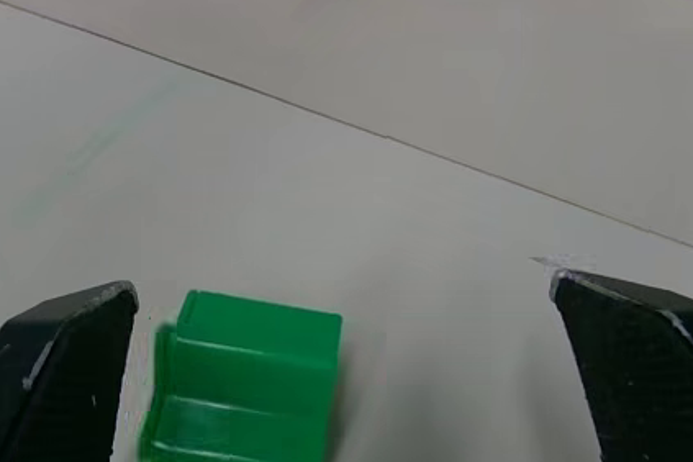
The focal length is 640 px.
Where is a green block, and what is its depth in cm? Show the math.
Pixel: (241, 390)
Opposite edges: (154, 375), (336, 404)
Apparent span = sqrt((336 - 154)**2 + (404 - 375)**2) = 184 px
Actual span ~ 3.2 cm
Depth = focal length * actual span / apparent span = 640 * 3.2 / 184 = 11.1 cm
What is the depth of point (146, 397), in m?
0.122
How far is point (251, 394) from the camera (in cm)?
11.3
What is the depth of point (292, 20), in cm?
22.5
